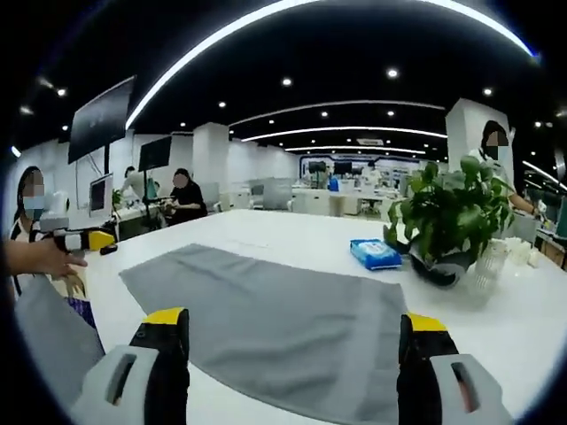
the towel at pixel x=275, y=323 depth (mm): 280
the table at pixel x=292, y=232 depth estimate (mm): 820
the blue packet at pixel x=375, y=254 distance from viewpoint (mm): 469
